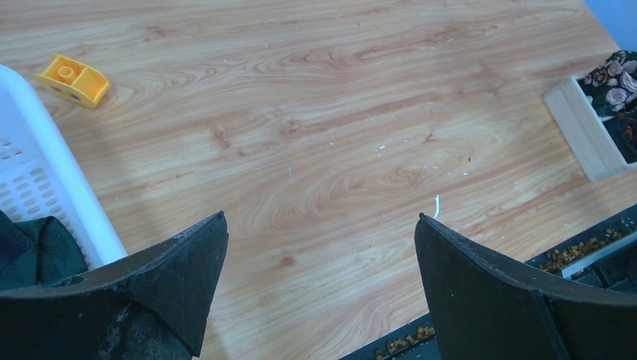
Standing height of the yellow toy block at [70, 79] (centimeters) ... 4.3
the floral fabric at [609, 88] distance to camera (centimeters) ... 46.5
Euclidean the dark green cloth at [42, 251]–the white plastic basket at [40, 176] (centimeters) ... 8.3
